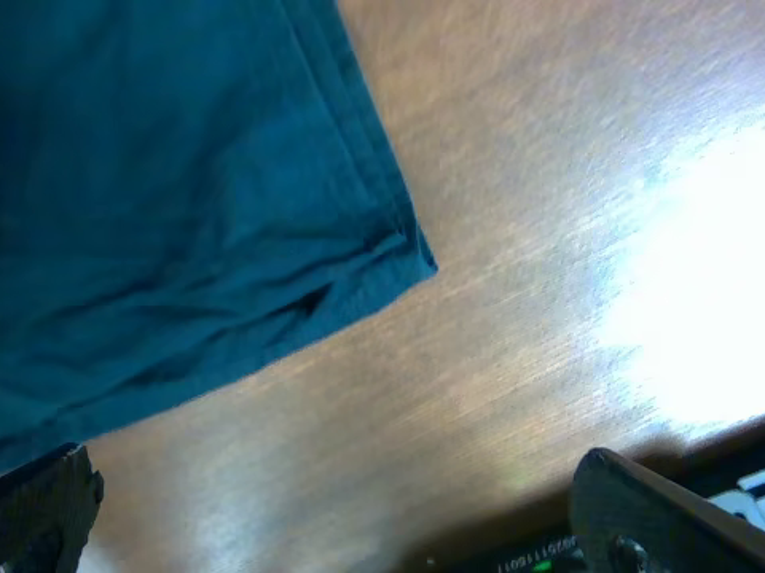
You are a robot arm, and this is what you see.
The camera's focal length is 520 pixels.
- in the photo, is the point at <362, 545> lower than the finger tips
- Yes.
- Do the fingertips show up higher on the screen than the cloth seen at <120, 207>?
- No.
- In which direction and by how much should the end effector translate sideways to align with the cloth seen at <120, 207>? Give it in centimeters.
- Left: 11.1 cm.
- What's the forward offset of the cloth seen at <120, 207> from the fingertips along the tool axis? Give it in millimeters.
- 185 mm.
